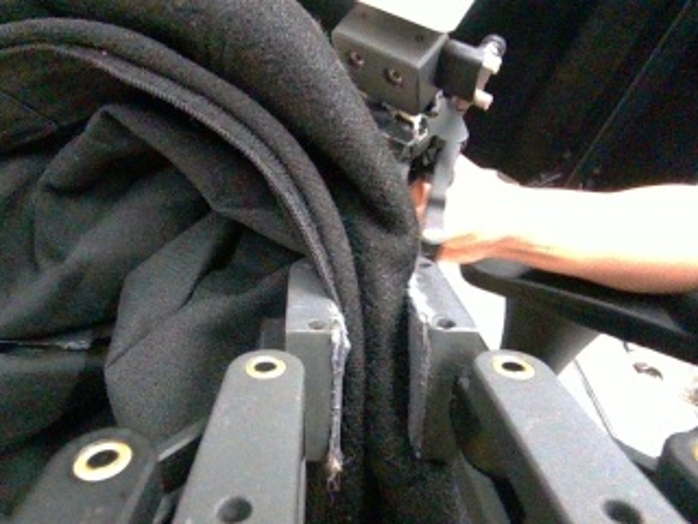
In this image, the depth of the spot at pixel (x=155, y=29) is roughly 86 mm.
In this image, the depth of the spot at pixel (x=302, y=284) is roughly 95 mm.
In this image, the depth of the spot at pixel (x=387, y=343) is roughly 96 mm.
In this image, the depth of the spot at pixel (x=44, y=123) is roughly 120 mm.
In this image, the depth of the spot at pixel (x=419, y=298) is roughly 94 mm.
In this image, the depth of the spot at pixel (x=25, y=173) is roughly 132 mm.
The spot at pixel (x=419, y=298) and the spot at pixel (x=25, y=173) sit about 120 mm from each other.
